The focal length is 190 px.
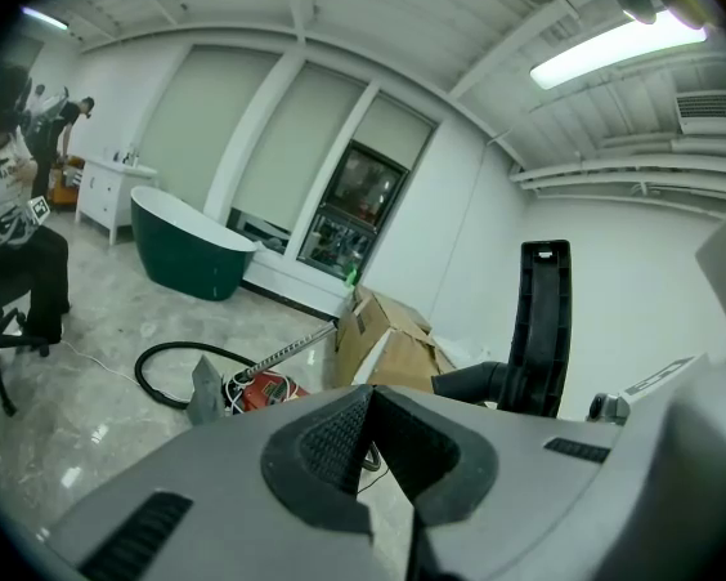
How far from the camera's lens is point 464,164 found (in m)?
1.760

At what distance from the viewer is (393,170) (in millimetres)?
1979

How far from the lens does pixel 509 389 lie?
132mm

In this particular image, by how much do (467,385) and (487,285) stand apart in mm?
2507

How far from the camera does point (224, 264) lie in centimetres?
137.3

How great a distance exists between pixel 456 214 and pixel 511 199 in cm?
89.2

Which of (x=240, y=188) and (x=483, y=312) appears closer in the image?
(x=240, y=188)

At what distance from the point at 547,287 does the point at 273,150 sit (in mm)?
2374

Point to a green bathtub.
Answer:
(188,241)

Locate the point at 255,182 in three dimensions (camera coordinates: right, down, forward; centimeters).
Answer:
(-112.7, -111.9, 173.9)

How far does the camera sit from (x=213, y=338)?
1.128m

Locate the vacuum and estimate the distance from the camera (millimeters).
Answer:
[261, 389], 559 millimeters

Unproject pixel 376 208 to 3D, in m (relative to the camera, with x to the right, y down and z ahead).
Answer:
(0.149, -0.938, 2.106)

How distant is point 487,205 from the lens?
191.4 cm

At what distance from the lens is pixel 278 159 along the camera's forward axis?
66.88 inches

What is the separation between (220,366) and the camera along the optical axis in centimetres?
97.7

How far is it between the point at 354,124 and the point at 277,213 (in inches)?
47.20

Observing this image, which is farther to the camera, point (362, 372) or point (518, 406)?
point (362, 372)

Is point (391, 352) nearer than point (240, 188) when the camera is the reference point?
Yes
